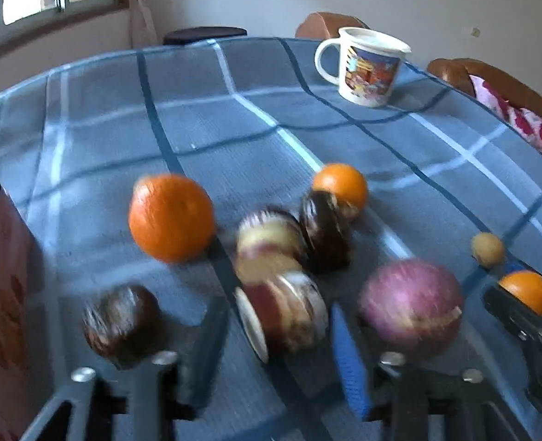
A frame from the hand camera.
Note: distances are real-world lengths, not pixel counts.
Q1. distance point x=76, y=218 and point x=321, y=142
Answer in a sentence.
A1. I'd say 21.6cm.

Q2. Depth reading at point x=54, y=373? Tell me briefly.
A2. 9.4cm or so.

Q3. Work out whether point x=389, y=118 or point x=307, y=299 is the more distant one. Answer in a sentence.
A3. Point x=389, y=118 is farther.

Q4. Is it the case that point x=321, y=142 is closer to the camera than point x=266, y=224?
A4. nope

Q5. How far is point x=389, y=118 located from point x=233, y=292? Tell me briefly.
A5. About 30.1cm.

